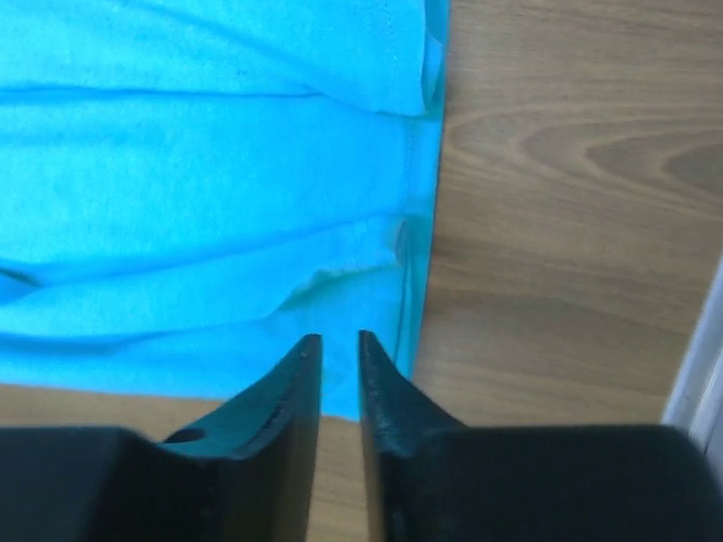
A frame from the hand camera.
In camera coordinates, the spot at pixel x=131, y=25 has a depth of 175 mm.
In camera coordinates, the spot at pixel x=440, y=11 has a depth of 167 mm.
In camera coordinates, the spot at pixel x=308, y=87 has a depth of 178 mm.
